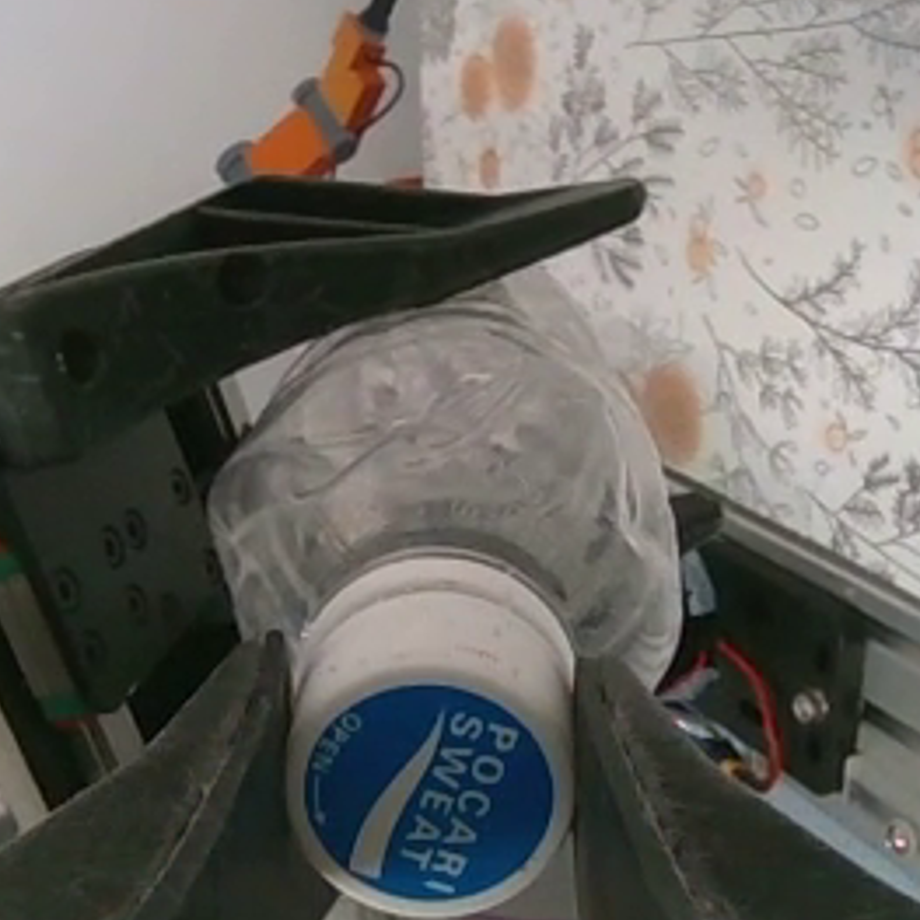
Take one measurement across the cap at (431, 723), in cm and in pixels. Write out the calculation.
Actual size ≈ 3.8 cm
Edges: (427, 918), (436, 551)
Size in the image = √((436 - 427)² + (918 - 551)²) = 367 px
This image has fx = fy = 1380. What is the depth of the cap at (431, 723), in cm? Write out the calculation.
Distance = focal length · actual size / size in the image = 1380 · 3.8 / 367 = 14.3 cm
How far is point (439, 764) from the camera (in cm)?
13.5
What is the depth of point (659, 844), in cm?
9.3
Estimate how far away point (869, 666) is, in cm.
45.2
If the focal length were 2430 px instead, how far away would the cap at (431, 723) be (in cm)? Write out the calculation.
Distance = focal length · actual size / size in the image = 2430 · 3.8 / 367 = 25.2 cm
